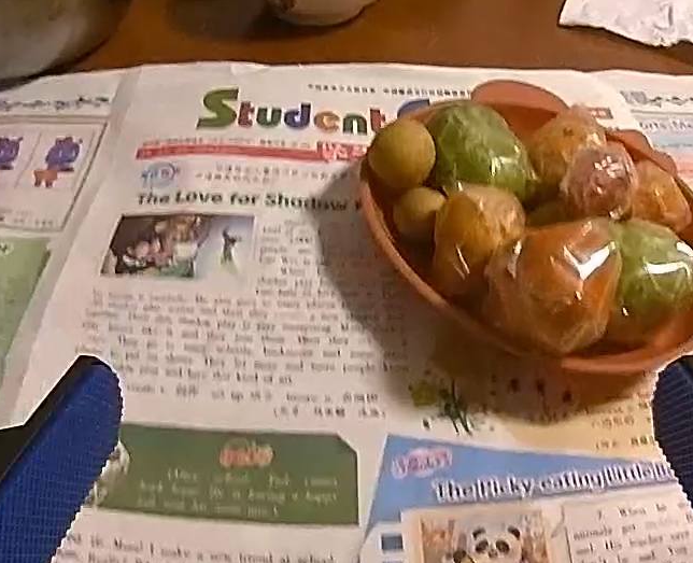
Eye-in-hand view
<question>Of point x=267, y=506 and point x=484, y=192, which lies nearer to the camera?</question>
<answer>point x=267, y=506</answer>
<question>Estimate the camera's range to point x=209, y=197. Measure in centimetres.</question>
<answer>~27.7 cm</answer>
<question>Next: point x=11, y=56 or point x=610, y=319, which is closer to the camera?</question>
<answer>point x=610, y=319</answer>
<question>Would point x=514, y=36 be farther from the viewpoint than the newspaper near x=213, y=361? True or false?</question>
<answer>true</answer>
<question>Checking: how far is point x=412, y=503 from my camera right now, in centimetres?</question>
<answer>~19.4 cm</answer>
